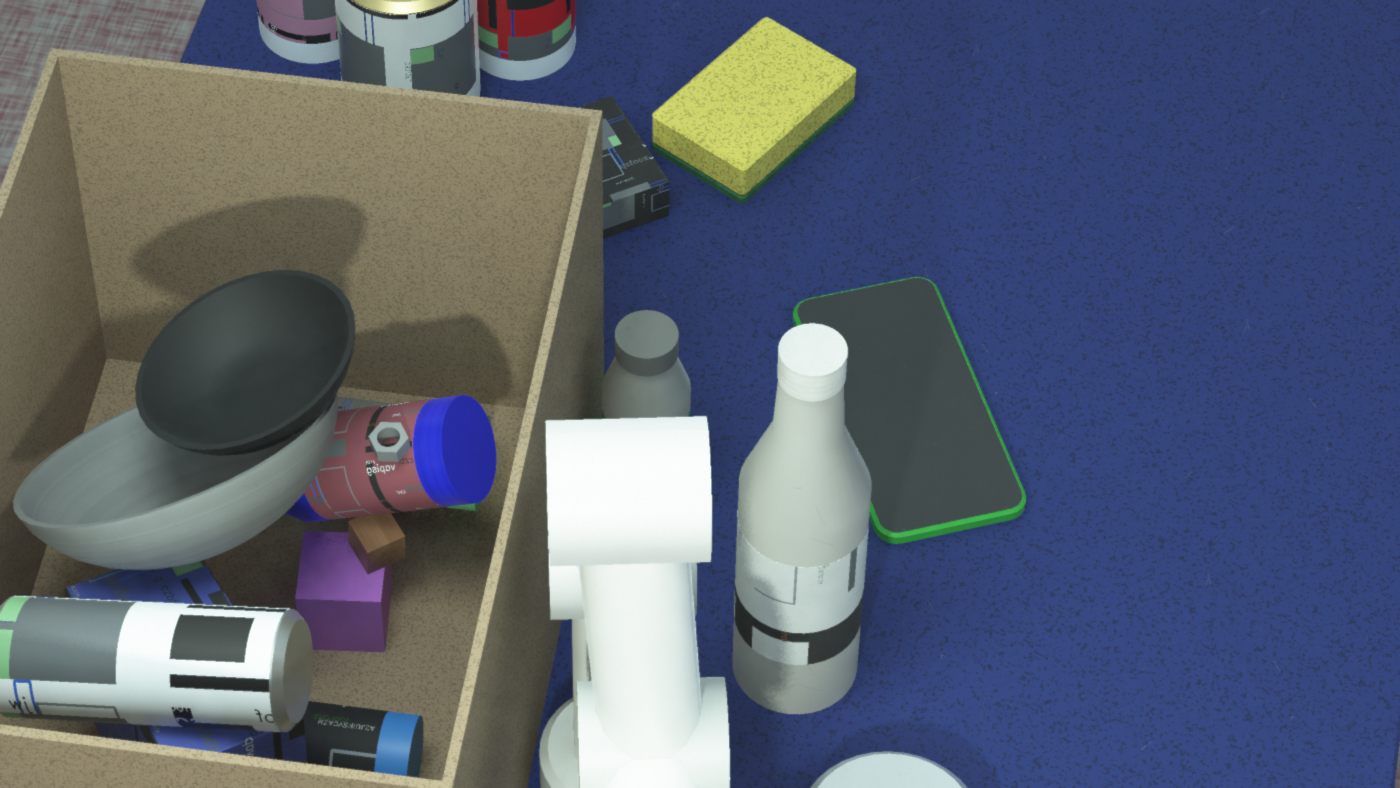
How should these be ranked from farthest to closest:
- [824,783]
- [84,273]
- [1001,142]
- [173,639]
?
1. [1001,142]
2. [84,273]
3. [824,783]
4. [173,639]

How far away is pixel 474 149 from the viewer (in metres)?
1.775

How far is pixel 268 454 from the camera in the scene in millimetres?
1759

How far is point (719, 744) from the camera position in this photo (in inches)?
62.18

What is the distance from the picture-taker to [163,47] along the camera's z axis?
297.1cm

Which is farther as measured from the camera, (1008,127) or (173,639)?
(1008,127)

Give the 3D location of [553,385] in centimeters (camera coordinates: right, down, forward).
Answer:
(-6.5, -0.4, 168.8)

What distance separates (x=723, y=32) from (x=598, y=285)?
317mm

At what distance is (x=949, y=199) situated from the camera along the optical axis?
2017 millimetres

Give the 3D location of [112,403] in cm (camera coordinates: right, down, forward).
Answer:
(-29.6, 0.5, 191.4)

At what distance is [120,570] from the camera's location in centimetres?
171.0

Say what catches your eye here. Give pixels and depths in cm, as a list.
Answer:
- sponge (753, 110): 201.7 cm
- nut (385, 433): 174.4 cm

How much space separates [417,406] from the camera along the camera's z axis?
5.764ft

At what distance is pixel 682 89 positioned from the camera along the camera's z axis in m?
2.026

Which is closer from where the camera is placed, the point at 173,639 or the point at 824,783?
the point at 173,639

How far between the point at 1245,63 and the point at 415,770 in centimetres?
64.8

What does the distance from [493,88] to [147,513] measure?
495 millimetres

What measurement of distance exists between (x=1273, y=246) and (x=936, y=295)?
185mm
